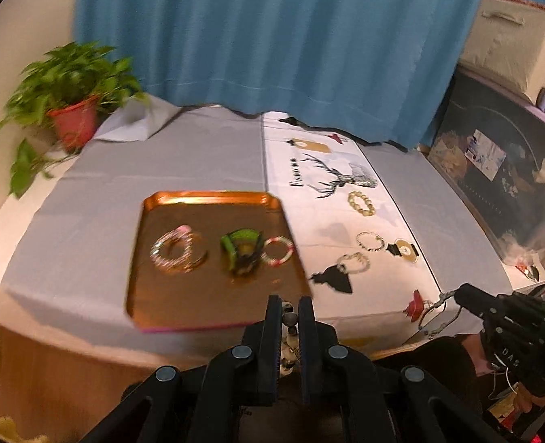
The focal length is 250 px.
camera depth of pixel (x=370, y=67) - 0.616 m
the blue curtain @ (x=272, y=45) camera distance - 0.595 m
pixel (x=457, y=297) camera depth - 0.194 m
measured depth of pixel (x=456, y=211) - 0.614 m
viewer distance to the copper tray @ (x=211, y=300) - 0.315 m
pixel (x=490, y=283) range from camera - 0.426 m
